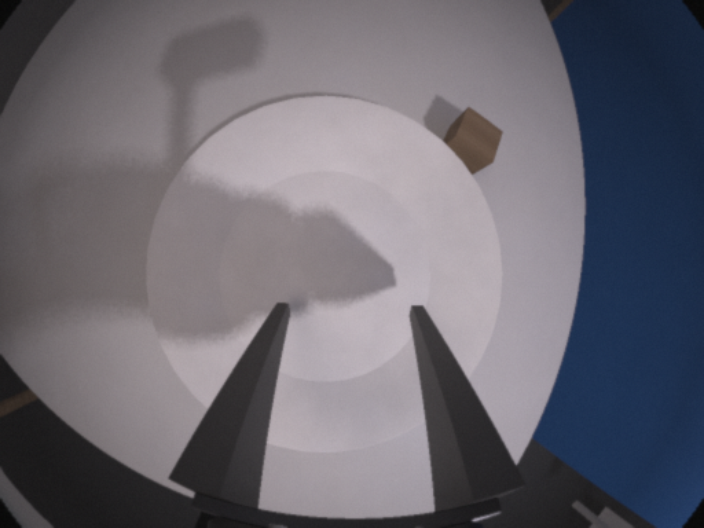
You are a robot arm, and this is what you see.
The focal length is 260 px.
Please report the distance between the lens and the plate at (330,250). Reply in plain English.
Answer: Along the camera's viewing axis, the plate at (330,250) is 16.2 centimeters out.
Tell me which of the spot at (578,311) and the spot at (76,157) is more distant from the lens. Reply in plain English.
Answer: Between the spot at (76,157) and the spot at (578,311), the one that lies farther from the camera is the spot at (578,311).
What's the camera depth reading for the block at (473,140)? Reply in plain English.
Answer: The depth of the block at (473,140) is 14.6 centimeters.
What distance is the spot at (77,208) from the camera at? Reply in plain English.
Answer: Relative to the camera, the spot at (77,208) sits at a depth of 13.9 centimeters.
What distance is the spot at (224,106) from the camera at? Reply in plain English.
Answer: The distance between the lens and the spot at (224,106) is 15.7 centimeters.
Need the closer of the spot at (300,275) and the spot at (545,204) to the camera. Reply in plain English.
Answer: Looking at the spot at (300,275) and the spot at (545,204), the camera sits closer to the spot at (300,275).
